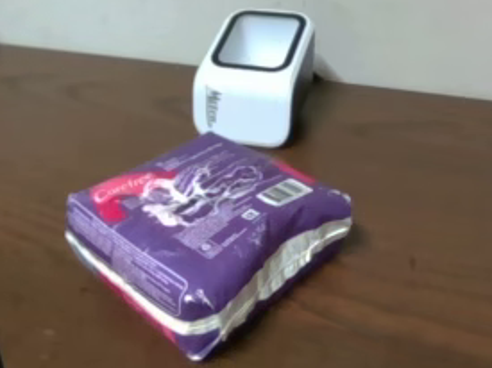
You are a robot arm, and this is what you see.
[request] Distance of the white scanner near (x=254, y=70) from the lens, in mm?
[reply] 484 mm
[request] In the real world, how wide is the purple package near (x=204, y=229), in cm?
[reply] 12.0 cm
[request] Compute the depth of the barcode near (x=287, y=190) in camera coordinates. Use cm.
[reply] 33.9 cm
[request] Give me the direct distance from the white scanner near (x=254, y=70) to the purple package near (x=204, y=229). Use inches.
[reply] 8.3 in
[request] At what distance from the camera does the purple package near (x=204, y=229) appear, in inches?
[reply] 12.1 in
